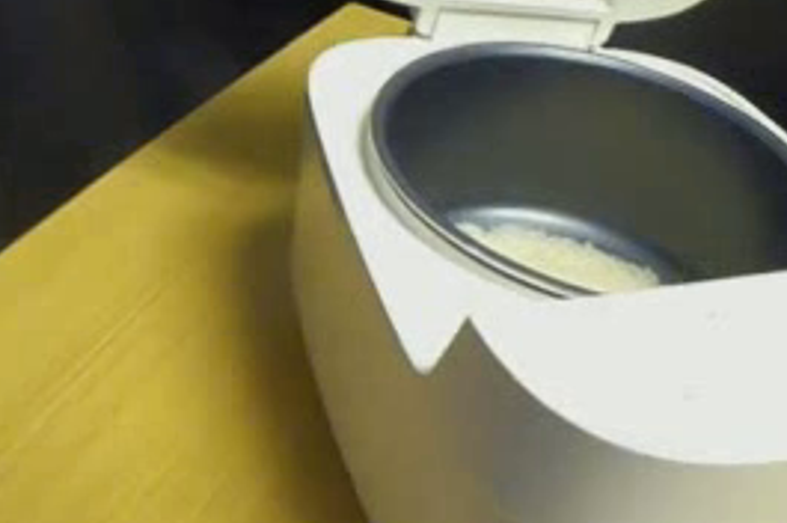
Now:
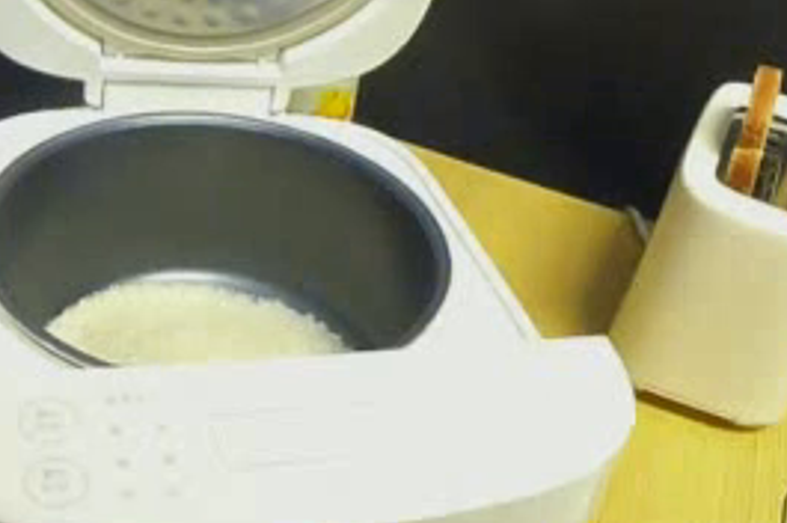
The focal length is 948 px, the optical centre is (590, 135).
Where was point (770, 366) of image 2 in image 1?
out of view
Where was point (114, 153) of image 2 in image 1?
[471, 79]
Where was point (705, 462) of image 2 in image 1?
out of view
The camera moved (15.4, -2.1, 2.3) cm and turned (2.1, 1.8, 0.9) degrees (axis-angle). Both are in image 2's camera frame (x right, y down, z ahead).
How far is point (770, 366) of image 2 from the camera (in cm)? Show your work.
Match in image 1: out of view, so can't triangulate
Estimated depth: about 54.0 cm
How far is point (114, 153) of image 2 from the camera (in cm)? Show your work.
Match in image 1: (471, 79)
Lens distortion: too large to triangulate
Estimated depth: about 41.3 cm
